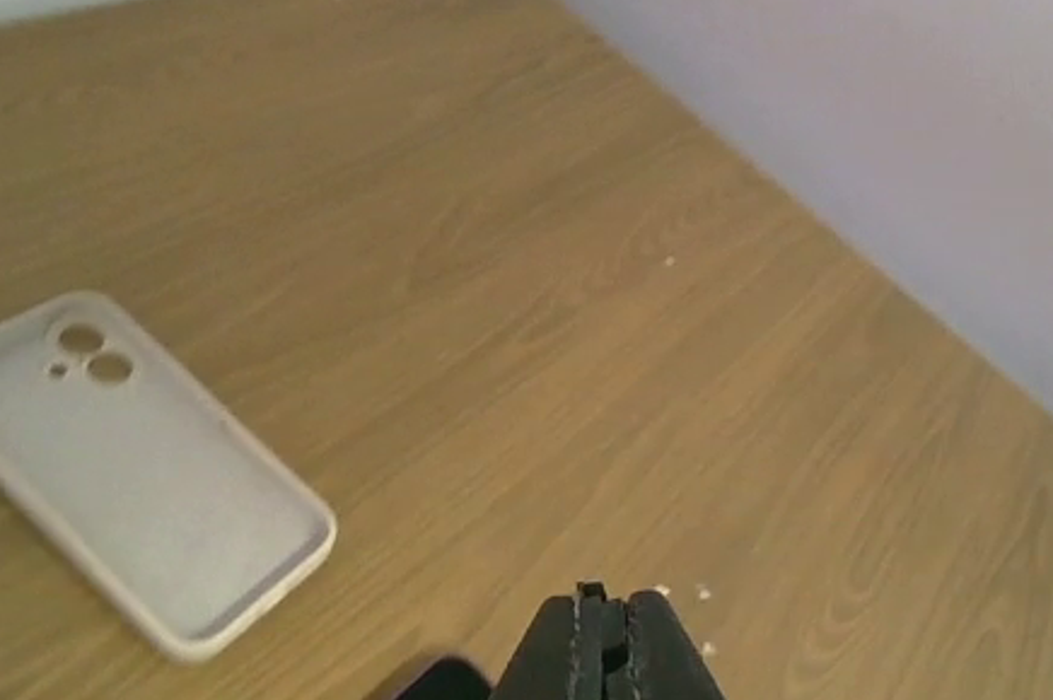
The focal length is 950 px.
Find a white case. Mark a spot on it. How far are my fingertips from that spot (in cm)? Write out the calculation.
Where the fingertips would meet: at (607, 653), depth: about 9.5 cm
White case: at (107, 442), depth: about 35.5 cm
Forward = object depth - fingertip depth = 35.5 - 9.5 = 26.0 cm
Right of the fingertips: about -18.7 cm
Down from the fingertips: about 1.4 cm
Distance = sqrt(forward^2 + right^2 + down^2) = sqrt(26.0^2 + (-18.7)^2 + 1.4^2) = 32.1 cm
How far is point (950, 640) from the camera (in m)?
0.477
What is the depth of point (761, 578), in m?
0.451
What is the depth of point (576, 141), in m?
0.623
